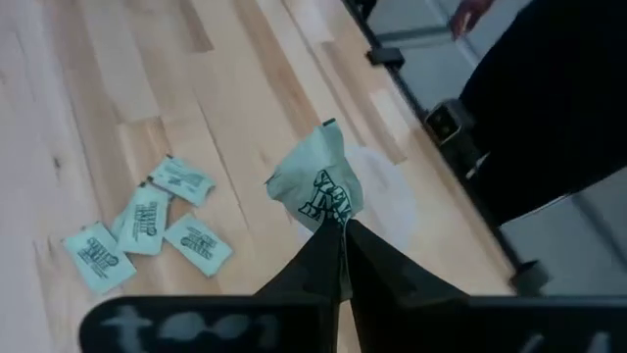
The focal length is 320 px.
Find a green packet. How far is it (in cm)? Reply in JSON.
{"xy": [190, 236], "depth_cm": 30.5}
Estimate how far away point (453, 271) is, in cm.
37.0
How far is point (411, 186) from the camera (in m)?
0.405
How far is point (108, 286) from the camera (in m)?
0.272
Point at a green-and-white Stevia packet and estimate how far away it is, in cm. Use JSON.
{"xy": [179, 177], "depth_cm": 32.6}
